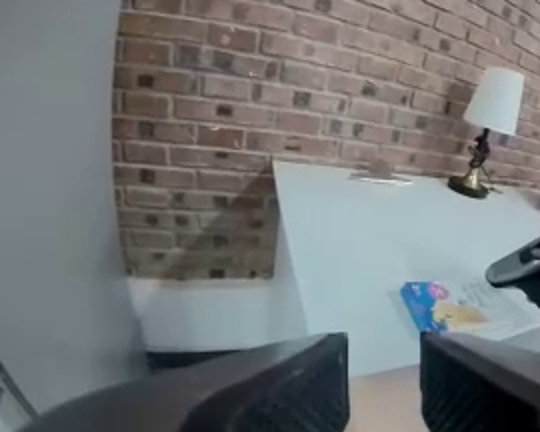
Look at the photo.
Prompt: nearer the camera? the point at (415,99) or the packet at (447,307)
Reply in plain English.
Response: The packet at (447,307) is closer to the camera.

Prompt: Find the distance between the point at (197,149) and the camera. Reply in plain English.
Response: Maybe 30.0 in.

Prompt: How far does the point at (167,333) lie from the point of view of this shot? Reply in plain English.
Response: It's 38.9 in away.

